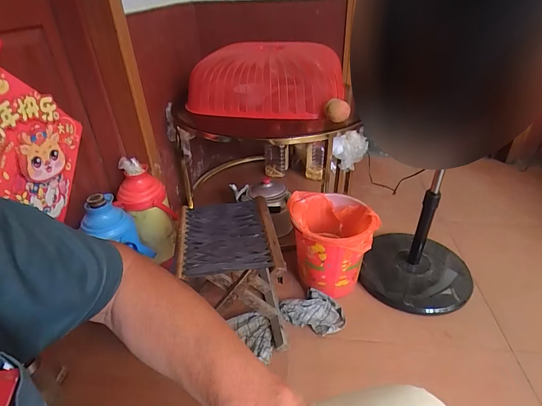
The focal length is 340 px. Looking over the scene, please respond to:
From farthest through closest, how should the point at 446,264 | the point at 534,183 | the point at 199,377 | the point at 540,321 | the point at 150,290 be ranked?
the point at 534,183 > the point at 446,264 > the point at 540,321 > the point at 150,290 > the point at 199,377

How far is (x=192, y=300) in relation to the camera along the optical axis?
351 millimetres

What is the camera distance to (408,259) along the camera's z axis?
44.43 inches

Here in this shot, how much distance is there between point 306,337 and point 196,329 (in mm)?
717

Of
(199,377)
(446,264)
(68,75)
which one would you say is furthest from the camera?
(446,264)

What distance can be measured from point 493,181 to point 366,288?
97.6 centimetres

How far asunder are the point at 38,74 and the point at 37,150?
17.6cm

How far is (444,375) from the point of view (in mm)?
847

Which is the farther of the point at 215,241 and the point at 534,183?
the point at 534,183

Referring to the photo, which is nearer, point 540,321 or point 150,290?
point 150,290

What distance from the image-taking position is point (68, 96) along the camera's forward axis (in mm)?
928

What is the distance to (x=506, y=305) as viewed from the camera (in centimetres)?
105.8

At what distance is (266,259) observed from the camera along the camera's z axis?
77.7cm

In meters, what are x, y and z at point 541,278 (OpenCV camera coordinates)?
(0.929, 0.259, 1.166)

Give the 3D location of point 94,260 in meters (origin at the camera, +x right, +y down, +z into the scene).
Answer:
(-0.162, 0.053, 0.312)

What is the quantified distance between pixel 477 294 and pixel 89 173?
1.223 m

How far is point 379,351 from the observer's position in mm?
918

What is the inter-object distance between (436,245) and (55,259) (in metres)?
1.209

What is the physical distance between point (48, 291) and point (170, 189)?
3.631 ft

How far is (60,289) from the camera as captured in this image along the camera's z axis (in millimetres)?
277

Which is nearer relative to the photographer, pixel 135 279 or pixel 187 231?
pixel 135 279

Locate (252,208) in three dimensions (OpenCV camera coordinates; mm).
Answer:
(-50, 17, 944)

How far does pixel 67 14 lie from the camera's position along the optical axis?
2.653 feet
